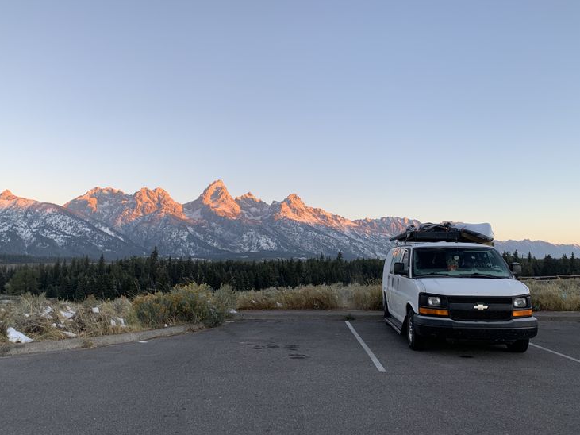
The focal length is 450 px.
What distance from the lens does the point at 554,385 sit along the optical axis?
21.0 ft

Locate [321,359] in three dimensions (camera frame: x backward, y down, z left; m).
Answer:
(-7.88, 2.50, -0.56)

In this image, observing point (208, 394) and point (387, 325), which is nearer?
point (208, 394)

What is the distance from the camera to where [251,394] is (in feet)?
19.1

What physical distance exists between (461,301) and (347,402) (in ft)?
11.3

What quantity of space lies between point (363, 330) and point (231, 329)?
332 centimetres

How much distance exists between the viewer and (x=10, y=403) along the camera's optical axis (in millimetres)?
5430

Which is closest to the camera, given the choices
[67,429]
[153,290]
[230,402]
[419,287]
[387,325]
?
[67,429]

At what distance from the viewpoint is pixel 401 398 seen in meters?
5.71

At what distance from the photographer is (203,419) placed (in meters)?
4.89

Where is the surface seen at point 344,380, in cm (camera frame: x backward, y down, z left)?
(-653, 237, -79)

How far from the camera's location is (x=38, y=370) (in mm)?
7007

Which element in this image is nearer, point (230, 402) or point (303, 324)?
point (230, 402)

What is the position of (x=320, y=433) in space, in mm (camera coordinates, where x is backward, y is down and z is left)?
(-4517, 2170, -311)

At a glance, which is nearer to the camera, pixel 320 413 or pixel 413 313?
pixel 320 413

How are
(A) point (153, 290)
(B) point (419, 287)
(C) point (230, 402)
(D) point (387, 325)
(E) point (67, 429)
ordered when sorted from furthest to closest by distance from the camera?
(A) point (153, 290), (D) point (387, 325), (B) point (419, 287), (C) point (230, 402), (E) point (67, 429)

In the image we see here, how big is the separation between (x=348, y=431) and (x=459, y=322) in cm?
402

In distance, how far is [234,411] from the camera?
5.15 metres

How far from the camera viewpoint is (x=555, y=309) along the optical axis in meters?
14.3

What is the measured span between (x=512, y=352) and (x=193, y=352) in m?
6.05

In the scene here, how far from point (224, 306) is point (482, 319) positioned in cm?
671

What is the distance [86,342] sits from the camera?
8.73 meters

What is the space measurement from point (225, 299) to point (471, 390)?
326 inches
